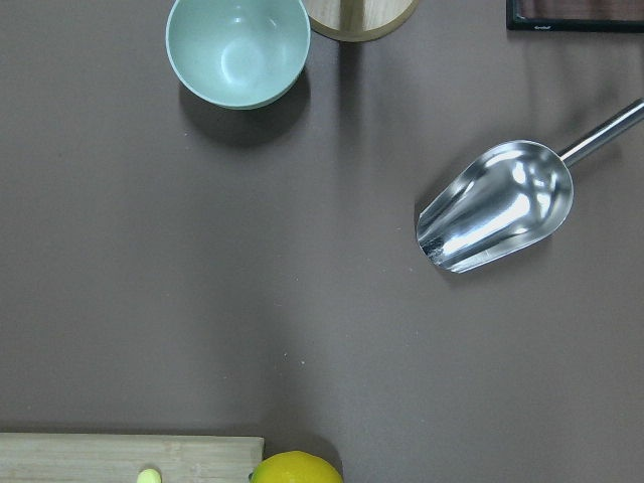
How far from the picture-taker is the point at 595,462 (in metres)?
0.46

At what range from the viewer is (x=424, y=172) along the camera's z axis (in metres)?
0.48

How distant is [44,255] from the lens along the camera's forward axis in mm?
476

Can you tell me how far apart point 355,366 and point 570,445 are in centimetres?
22.4

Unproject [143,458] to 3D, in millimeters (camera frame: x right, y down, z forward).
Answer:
(-173, 210, 447)

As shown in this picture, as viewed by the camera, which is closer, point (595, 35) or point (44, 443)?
point (44, 443)

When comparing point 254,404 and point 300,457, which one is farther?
point 254,404

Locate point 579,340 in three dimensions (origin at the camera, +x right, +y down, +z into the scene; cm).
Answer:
(25.5, 10.0, 46.3)

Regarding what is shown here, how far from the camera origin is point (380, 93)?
48.2 centimetres

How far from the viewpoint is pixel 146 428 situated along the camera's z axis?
464 mm

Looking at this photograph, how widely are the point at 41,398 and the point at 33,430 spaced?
0.105 feet

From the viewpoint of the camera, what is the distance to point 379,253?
472 mm

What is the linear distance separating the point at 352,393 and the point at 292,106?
0.981 feet

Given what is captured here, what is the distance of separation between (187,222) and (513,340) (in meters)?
0.35

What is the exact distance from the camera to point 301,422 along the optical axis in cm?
46.2

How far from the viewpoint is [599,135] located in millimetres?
431

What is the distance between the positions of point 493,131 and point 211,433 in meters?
0.42

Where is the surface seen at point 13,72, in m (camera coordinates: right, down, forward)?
(-0.326, -0.176, 0.488)

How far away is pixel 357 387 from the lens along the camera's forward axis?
18.26 inches

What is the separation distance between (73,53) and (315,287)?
353 mm

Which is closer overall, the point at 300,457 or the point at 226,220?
the point at 300,457
